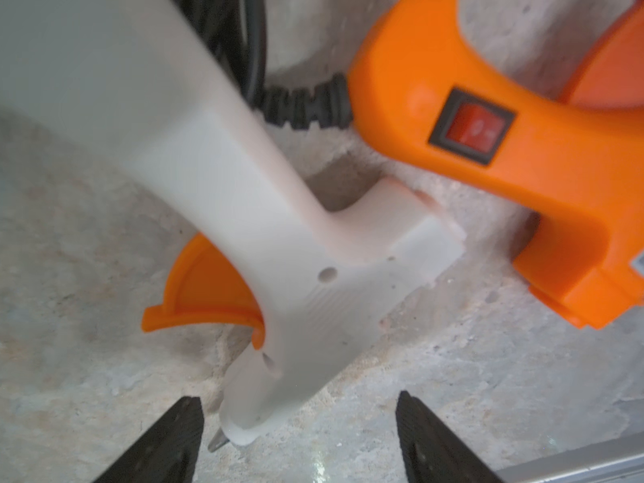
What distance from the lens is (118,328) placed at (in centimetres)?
9.3

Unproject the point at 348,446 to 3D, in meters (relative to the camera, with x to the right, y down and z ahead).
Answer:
(0.013, 0.096, 0.132)

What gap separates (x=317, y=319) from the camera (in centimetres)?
6.5

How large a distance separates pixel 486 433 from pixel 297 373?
0.12 m

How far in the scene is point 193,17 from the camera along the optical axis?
0.06 m

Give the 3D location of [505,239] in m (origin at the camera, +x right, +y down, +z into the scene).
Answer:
(0.058, 0.000, 0.092)

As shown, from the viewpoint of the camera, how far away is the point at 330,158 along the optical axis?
76 mm

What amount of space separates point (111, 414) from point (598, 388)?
0.22 meters

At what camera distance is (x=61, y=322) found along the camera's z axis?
9.0 cm

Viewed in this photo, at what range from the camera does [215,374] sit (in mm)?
106

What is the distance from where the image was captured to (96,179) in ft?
0.24

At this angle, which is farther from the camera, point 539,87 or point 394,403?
point 394,403

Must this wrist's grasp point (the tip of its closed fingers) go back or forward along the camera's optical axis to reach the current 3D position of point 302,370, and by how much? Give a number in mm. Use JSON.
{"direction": "back", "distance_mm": 17}

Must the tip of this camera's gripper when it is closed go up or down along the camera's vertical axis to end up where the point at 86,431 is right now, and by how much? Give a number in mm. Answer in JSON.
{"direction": "down", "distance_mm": 28}

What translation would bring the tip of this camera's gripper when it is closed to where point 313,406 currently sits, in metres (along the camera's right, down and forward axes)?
(0.004, 0.014, 0.025)

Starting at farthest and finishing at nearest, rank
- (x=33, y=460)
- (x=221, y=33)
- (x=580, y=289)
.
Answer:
(x=33, y=460), (x=580, y=289), (x=221, y=33)

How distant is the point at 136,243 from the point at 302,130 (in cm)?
6.1

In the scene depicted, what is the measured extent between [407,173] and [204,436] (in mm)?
138

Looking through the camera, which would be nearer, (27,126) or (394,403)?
(27,126)

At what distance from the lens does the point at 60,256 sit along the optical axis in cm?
8.0

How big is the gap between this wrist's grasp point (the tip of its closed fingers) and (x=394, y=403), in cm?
5.1

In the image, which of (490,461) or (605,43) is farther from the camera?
(490,461)

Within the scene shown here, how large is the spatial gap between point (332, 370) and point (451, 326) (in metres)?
0.05

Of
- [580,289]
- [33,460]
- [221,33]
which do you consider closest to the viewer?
[221,33]

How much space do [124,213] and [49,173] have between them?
2.1 cm

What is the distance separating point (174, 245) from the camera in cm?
8.2

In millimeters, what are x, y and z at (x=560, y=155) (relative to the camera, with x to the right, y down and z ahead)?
(54, -18, 67)
